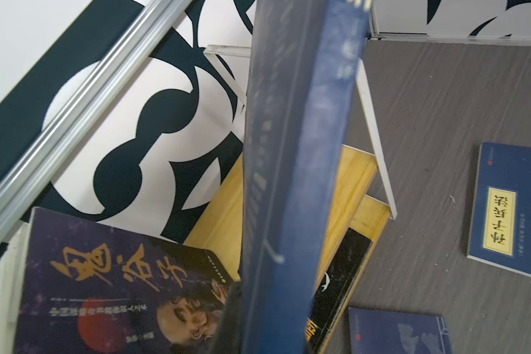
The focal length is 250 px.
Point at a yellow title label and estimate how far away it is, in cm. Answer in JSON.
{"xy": [499, 230], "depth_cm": 36.1}
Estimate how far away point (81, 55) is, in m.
0.30
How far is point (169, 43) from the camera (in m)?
0.38
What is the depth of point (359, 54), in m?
0.04
